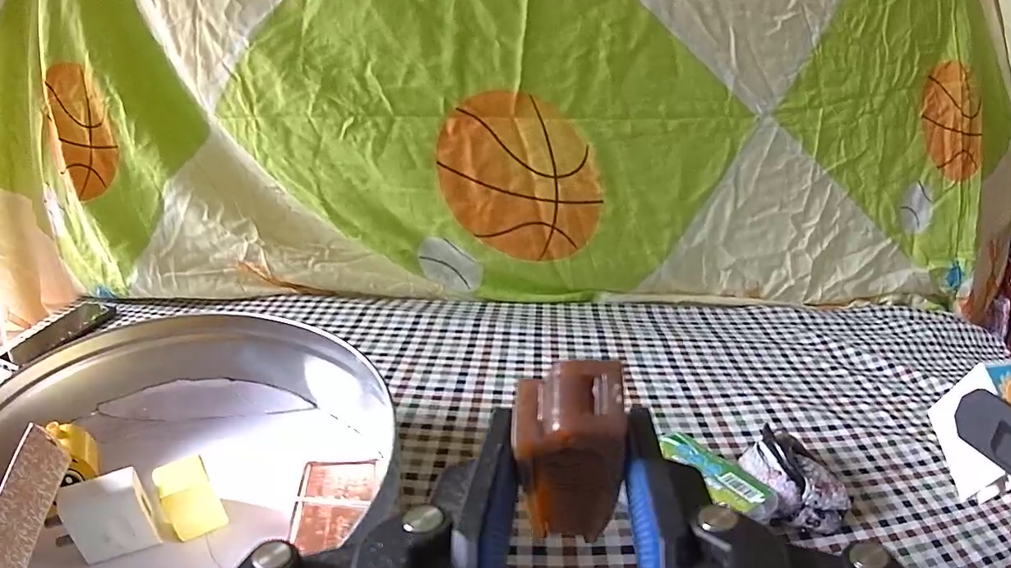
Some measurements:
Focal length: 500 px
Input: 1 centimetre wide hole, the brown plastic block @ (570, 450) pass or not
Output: no
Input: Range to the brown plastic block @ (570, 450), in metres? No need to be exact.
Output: approx. 0.10 metres
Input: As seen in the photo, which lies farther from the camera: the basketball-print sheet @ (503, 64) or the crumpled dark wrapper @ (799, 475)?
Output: the basketball-print sheet
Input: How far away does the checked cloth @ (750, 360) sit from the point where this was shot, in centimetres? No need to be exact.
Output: approx. 42 centimetres
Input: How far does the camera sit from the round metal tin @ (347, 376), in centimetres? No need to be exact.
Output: approx. 26 centimetres
